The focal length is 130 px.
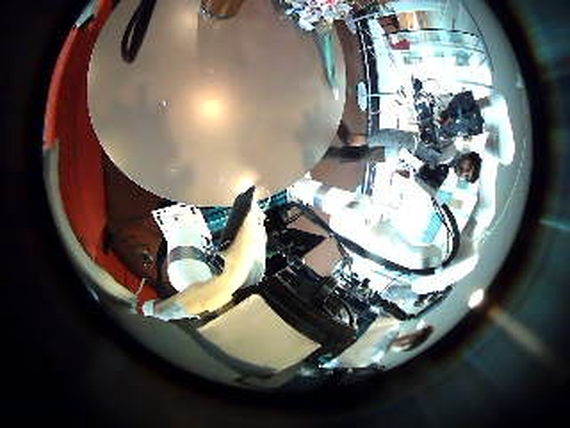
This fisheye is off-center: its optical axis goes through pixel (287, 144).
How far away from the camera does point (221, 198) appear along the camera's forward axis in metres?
0.293

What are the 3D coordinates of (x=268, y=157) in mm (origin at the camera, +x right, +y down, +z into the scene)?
(-52, 35, 364)

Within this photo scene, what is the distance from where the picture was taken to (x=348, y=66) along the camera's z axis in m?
2.042

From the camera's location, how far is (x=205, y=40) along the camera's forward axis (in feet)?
0.728

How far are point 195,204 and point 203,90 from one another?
25.4 cm

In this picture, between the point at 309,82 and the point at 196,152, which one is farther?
the point at 309,82

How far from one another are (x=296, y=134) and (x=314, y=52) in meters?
0.317

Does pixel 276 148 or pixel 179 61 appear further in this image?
pixel 276 148

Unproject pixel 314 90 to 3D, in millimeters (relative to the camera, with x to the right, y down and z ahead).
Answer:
(95, -193, 449)

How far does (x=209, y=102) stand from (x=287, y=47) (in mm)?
290

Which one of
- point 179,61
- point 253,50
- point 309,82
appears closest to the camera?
point 179,61

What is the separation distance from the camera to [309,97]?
1.434 feet

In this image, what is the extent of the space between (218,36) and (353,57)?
281.6 centimetres

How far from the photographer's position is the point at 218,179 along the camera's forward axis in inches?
11.22

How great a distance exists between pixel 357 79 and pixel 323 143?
2.499m

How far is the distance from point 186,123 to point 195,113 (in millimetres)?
29

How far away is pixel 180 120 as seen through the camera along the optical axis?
0.734ft

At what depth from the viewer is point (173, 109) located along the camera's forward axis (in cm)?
21.2

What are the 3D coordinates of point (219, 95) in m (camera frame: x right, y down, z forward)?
(-0.148, -0.109, 0.268)

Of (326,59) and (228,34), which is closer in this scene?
(228,34)

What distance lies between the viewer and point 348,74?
2.050m

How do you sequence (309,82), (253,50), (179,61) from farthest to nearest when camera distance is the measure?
(309,82) > (253,50) > (179,61)

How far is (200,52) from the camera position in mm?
223
